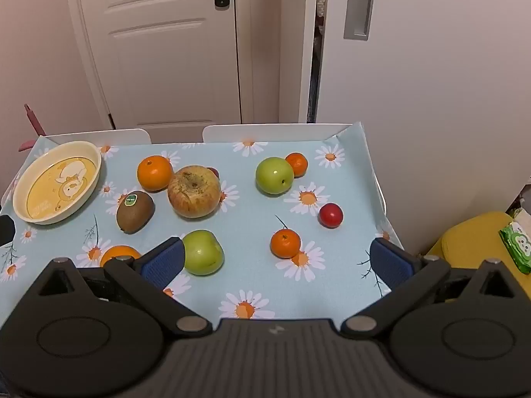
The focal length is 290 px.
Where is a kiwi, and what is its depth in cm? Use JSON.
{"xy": [137, 208], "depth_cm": 36.8}
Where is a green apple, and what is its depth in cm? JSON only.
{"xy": [274, 172], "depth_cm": 40.9}
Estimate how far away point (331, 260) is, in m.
0.355
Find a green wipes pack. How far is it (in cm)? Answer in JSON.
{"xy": [517, 242], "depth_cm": 66.5}
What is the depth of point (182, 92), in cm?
139.6
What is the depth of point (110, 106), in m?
1.411
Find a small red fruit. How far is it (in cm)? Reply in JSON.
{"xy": [330, 214], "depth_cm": 38.1}
